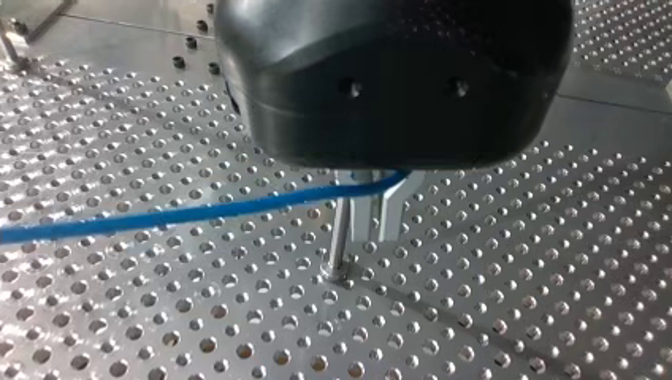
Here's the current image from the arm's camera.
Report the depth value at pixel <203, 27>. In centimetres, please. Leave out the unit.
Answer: 44.7
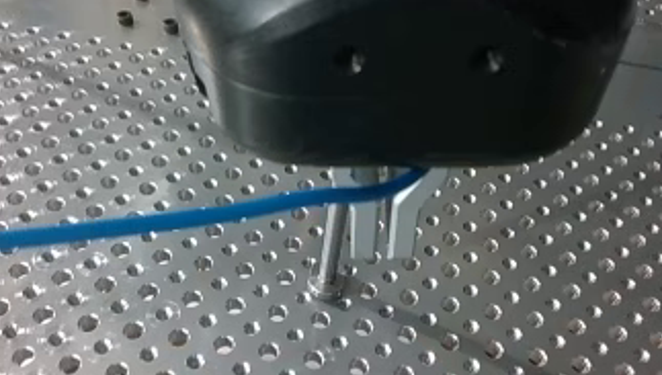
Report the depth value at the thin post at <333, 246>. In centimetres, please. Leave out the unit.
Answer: 27.0
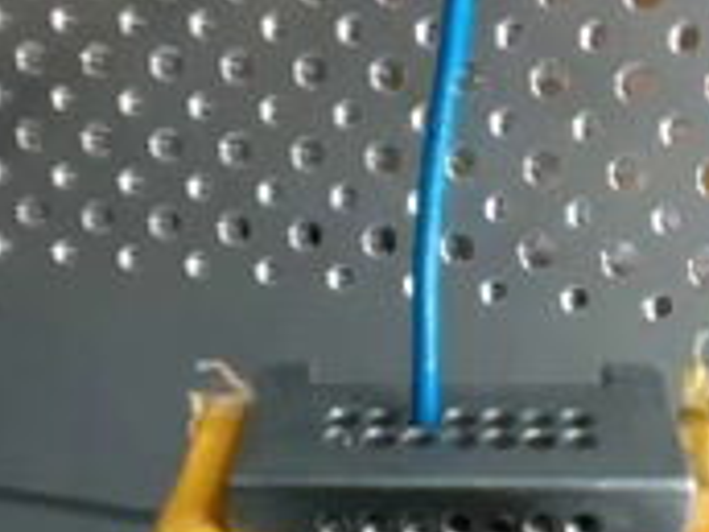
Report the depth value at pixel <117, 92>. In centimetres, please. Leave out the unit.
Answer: 33.1
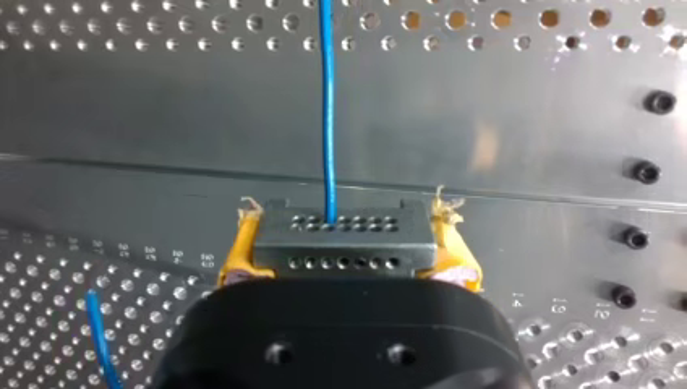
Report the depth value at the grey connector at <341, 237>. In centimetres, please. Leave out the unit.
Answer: 11.2
